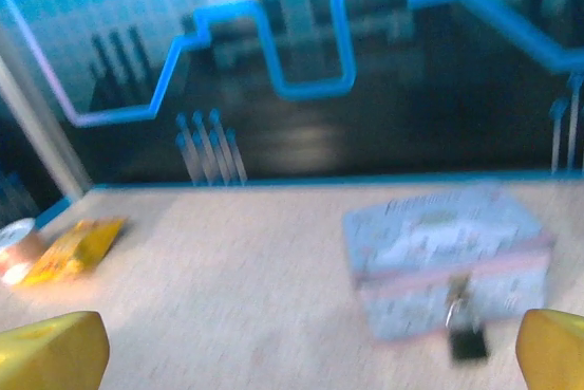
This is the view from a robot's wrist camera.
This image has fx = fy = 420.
<question>From the camera's perspective, should a hand pushing the padlock located at (467,341) sideways toward the gripper start on its left or right side?</question>
<answer>right</answer>
<question>To centre the padlock located at (467,341) in the shot, which way should the camera pan, left or right?</question>
<answer>right</answer>
